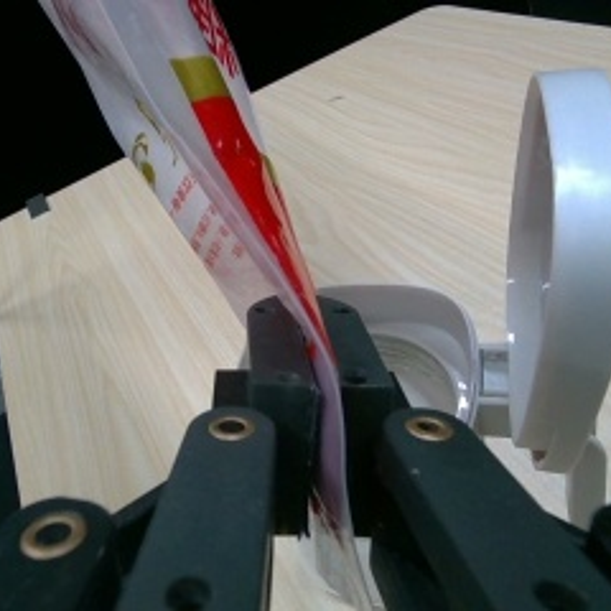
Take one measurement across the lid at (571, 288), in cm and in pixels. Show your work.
Actual span ≈ 8.1 cm
Endpoints: (562, 470), (582, 68)
Span in pixels = √((582 - 562)² + (470 - 68)²) = 402 px
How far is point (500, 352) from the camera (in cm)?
16.2
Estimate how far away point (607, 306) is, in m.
0.090
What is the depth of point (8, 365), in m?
0.396
